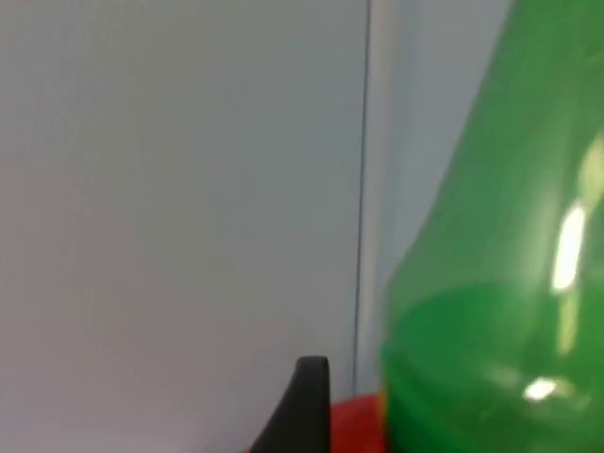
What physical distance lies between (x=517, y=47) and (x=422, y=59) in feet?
0.246

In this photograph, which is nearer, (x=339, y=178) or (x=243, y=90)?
(x=243, y=90)

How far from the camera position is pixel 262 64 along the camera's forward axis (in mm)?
246

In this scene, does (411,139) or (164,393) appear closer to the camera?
(164,393)

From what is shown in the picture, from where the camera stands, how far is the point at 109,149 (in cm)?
21.5

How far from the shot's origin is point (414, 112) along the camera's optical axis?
12.27 inches

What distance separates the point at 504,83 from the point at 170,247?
0.728ft

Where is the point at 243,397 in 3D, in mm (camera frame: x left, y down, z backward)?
(31, 80, -290)

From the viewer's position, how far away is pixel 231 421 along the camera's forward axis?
290 millimetres

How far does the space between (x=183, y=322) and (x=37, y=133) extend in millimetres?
100

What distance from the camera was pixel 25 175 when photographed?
0.646 ft

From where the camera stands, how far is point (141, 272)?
236mm

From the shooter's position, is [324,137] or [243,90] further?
[324,137]

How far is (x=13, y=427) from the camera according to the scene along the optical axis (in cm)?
21.7

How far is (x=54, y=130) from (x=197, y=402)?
0.140 meters

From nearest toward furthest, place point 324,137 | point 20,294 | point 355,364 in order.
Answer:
point 20,294 → point 324,137 → point 355,364

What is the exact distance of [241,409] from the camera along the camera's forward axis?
291 millimetres

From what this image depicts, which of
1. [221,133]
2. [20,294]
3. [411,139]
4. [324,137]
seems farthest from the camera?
[411,139]

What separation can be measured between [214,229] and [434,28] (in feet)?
0.519

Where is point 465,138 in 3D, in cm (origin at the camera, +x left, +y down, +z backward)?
(-9.7, -6.0, -35.1)

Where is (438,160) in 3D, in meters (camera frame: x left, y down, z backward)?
(-0.077, -0.044, -0.335)

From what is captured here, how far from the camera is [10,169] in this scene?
0.194 metres

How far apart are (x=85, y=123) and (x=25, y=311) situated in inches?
2.78
